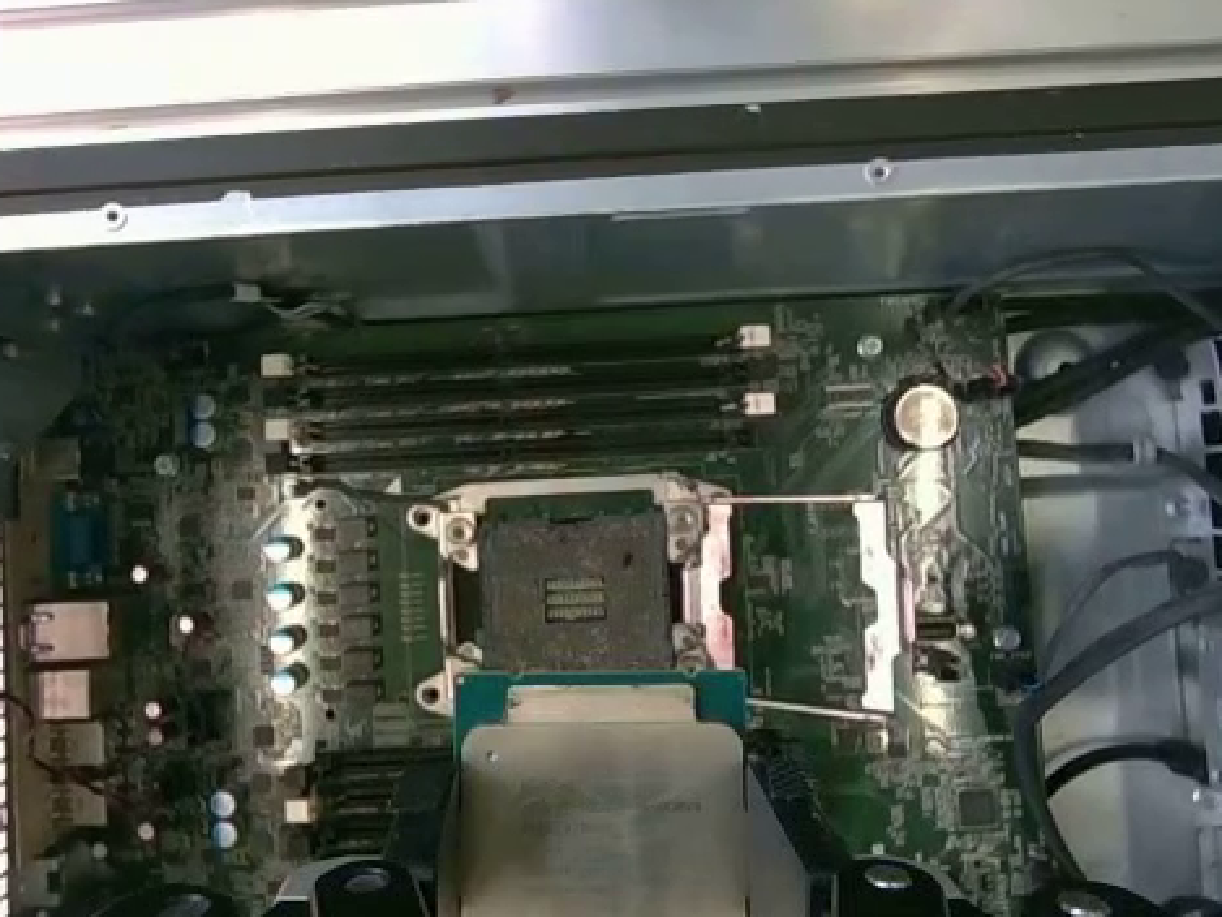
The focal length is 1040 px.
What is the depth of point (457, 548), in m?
0.33
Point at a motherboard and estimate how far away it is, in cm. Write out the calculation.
Pixel: (332, 519)
Endpoints: (27, 631), (1024, 603)
Span in the image = √((1024 − 27)² + (631 − 603)²) = 997 px
Real span ≈ 30.3 cm
Depth = focal length × real span / span in the image = 1040 × 30.3 / 997 = 31.6 cm
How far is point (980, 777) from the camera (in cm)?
32.0
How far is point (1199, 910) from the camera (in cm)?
32.1
